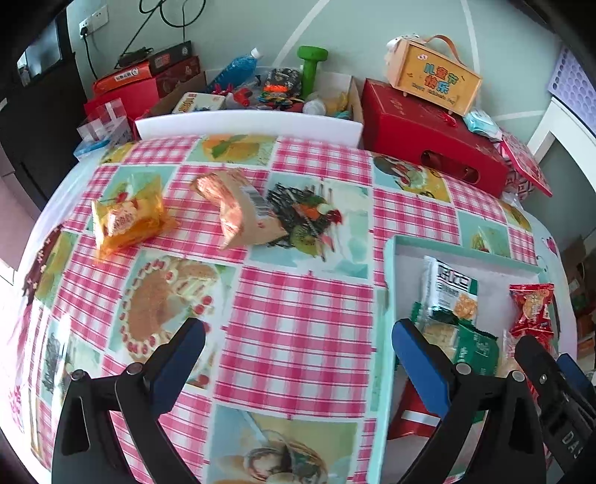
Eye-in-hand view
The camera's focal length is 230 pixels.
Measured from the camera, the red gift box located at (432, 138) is 31.6 cm away.
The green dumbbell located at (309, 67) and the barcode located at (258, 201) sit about 44.0 cm from each other.
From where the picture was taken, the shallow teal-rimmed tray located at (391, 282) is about 18.0 cm away.
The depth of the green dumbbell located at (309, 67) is 39.8 cm.
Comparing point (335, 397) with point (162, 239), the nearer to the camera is point (335, 397).
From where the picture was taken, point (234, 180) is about 20.2 cm away.
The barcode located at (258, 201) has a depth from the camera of 20.2 cm.
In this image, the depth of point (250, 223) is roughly 18.7 cm.
